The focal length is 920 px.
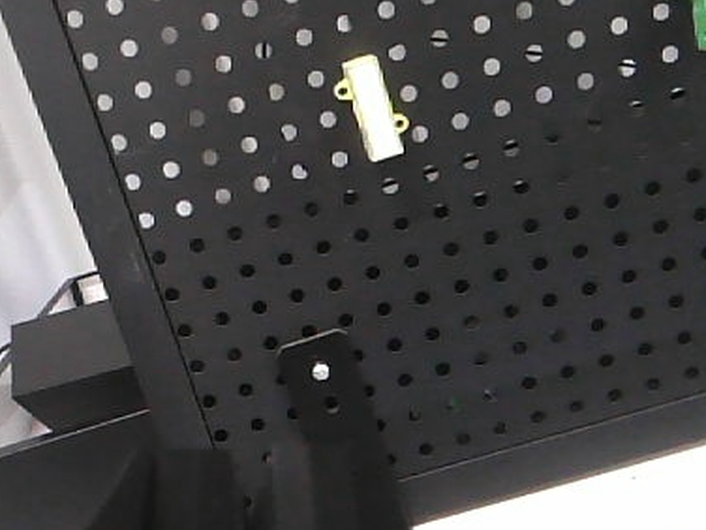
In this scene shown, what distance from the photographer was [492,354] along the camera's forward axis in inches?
15.20

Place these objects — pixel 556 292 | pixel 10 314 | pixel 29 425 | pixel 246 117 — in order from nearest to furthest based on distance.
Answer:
pixel 246 117
pixel 556 292
pixel 29 425
pixel 10 314

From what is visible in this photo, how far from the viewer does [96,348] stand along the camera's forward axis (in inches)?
16.65

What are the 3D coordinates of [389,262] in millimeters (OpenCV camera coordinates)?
(14, -1, 373)

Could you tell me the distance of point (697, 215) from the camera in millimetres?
382

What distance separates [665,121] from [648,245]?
0.158ft

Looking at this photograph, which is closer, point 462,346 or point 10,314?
point 462,346

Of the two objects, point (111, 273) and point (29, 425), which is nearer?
point (111, 273)

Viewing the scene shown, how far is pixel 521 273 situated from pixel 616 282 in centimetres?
3.8

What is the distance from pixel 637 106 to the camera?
0.37 meters

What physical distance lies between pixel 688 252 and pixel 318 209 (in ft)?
0.48

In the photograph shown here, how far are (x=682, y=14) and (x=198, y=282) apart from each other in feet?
0.68

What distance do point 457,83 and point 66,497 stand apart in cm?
25.1

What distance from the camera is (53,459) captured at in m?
0.41

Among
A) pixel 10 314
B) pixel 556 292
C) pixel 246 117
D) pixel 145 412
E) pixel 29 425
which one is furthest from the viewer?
pixel 10 314

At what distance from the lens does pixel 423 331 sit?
38.1 cm

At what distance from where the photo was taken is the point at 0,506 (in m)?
0.41

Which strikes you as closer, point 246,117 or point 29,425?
point 246,117

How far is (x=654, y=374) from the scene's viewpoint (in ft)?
1.30

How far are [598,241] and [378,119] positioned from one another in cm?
10.3

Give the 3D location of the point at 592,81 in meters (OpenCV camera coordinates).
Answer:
(0.089, -0.069, 0.365)

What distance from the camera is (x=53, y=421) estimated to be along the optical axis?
0.43 meters

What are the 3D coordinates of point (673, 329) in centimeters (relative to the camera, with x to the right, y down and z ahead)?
(12.7, 2.6, 39.1)
